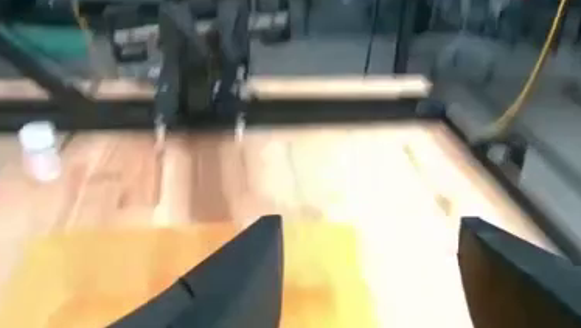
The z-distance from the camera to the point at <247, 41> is 0.53 meters.
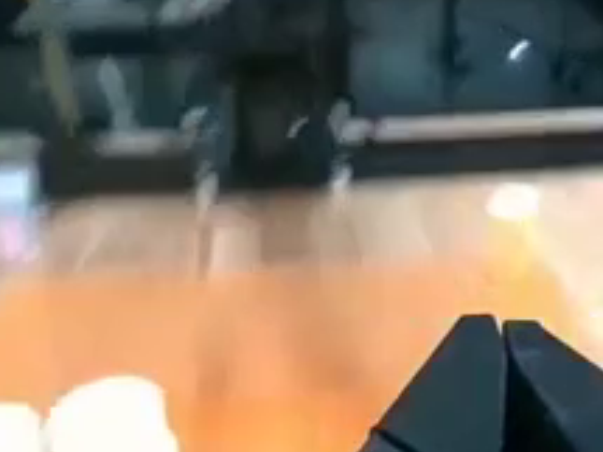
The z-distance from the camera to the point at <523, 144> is 0.80 meters.
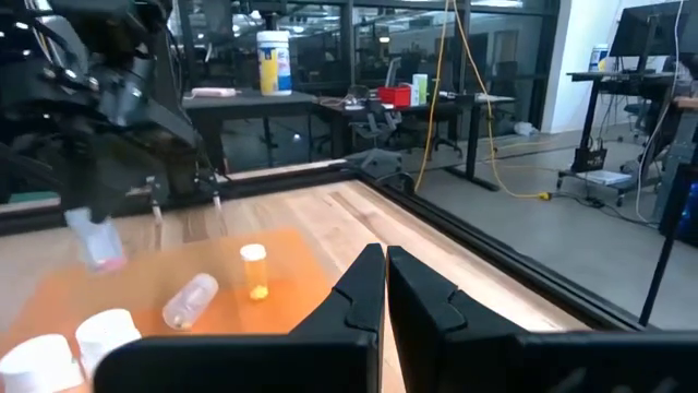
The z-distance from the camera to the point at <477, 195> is 3.07 meters.
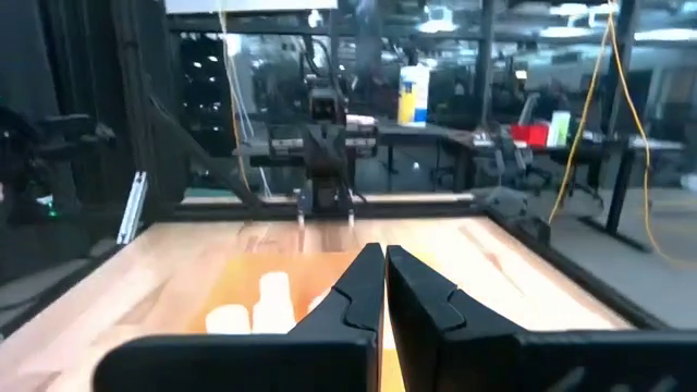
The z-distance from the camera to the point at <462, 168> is 3.11 meters.
